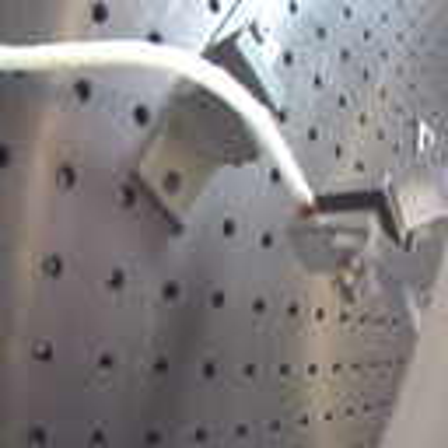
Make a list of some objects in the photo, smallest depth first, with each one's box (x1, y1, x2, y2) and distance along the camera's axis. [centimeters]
- metal bracket: [136, 10, 287, 228]; 15.1 cm
- metal bracket: [413, 119, 434, 154]; 29.1 cm

